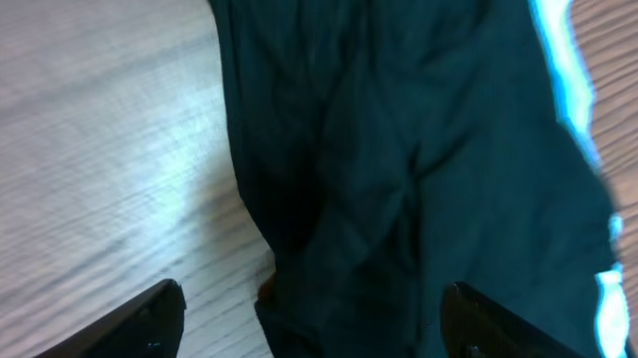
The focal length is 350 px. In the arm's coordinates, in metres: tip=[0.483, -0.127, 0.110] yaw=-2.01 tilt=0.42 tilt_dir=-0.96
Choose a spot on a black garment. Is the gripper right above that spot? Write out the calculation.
Black garment: at (419, 184)
Going straight down, the gripper lands at: (271, 218)
Gap right in the picture ~ 0.082 m
Gap up in the picture ~ 0.020 m
Picture right, in the arm's axes = (cos(yaw), sin(yaw)) = (cos(-2.01), sin(-2.01)) = (-0.425, -0.905)
Picture up, in the arm's axes = (-sin(yaw), cos(yaw)) = (0.905, -0.425)
Move = gap right * picture right + gap up * picture up = 0.082 * (-0.425, -0.905) + 0.020 * (0.905, -0.425) = (-0.017, -0.083) m
Goal = tip + move = (0.483, -0.127) + (-0.017, -0.083) = (0.466, -0.210) m
Length of the move = sqrt((-0.017)**2 + (-0.083)**2) = 0.085 m
Lined up (within 0.02 m)? 0.085 >= 0.02, so no
